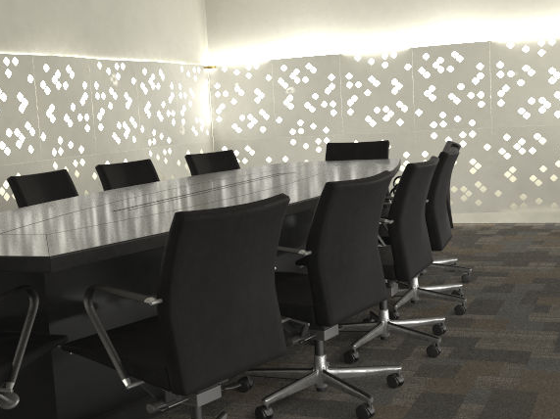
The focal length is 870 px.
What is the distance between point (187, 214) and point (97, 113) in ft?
13.7

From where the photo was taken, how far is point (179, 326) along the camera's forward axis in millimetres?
2074

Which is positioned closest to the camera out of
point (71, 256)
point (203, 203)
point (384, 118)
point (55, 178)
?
point (71, 256)

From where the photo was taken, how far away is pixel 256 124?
7415 millimetres

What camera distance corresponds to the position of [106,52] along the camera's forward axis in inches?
244

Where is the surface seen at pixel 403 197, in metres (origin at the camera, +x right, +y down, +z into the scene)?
(0.46, -0.04, 3.24)

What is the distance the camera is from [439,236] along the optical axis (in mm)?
3908

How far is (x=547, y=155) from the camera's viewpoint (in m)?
6.56

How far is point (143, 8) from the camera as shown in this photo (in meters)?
6.68

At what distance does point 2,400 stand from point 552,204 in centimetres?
530

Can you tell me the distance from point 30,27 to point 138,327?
3.53 m

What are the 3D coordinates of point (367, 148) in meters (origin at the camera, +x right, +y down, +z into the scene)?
(0.55, -0.39, 5.55)

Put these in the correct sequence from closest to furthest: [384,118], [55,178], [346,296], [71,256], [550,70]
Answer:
1. [71,256]
2. [346,296]
3. [55,178]
4. [550,70]
5. [384,118]

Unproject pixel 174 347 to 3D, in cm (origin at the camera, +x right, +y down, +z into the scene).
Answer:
(-25, 33, 206)

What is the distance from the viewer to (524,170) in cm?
664

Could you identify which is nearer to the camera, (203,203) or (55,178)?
(203,203)

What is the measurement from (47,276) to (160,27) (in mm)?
4721

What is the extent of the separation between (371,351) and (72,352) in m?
1.49

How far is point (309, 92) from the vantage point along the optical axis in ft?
23.6

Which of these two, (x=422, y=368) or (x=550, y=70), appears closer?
(x=422, y=368)

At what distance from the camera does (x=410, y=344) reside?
3545 millimetres

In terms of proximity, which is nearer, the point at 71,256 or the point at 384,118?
the point at 71,256

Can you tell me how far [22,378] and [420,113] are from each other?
502 centimetres
